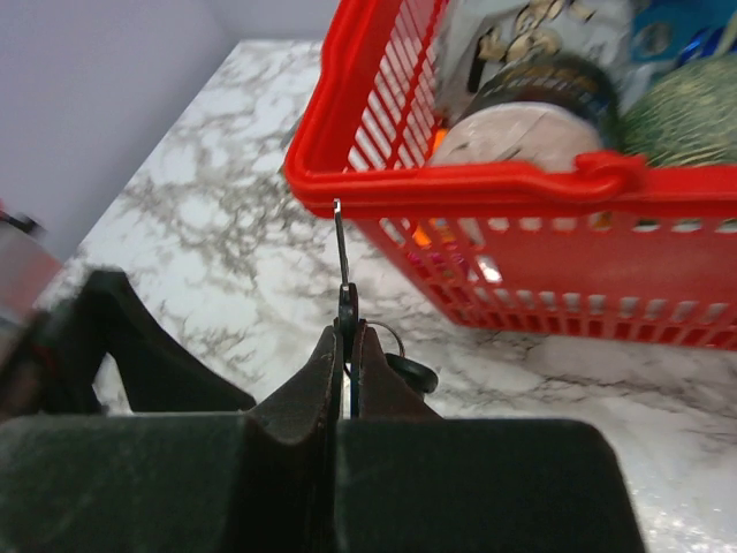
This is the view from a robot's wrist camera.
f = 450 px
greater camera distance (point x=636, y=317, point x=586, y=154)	Point x=636, y=317.
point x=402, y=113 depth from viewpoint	34.1 centimeters.
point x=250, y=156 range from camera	66.8 centimeters.
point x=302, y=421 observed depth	7.5 centimeters.
